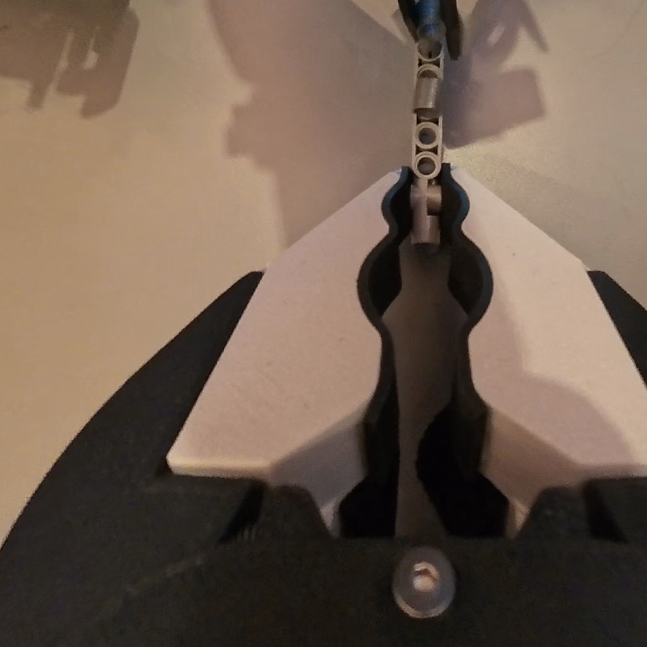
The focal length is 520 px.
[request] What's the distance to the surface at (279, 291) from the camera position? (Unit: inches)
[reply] Its depth is about 3.7 in.
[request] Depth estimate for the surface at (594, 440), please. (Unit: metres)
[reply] About 0.064 m.
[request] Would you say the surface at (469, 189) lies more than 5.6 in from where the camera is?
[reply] No
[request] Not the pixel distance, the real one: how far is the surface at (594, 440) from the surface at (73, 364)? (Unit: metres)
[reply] 0.146 m or so.
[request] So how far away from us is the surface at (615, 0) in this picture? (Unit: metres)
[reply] The depth is 0.132 m.
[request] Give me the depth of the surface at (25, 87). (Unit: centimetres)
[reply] It's 17.0 cm away.
